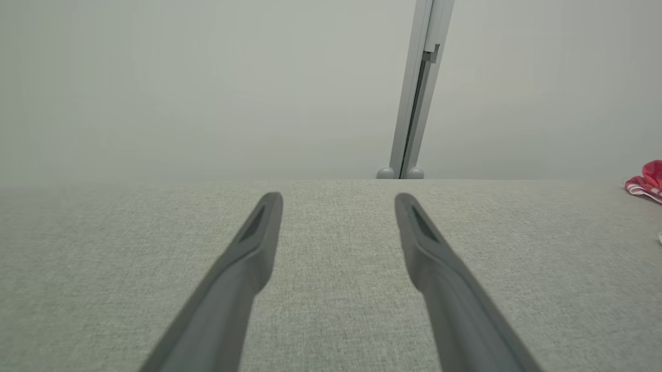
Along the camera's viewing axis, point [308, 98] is 22.8 in out.
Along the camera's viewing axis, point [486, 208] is 11.9 in out.
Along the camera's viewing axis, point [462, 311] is 2.4 in out.
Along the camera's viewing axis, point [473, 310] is 2.4 in out.
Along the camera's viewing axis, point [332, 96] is 22.8 in out.
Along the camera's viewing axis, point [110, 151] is 23.9 in out.
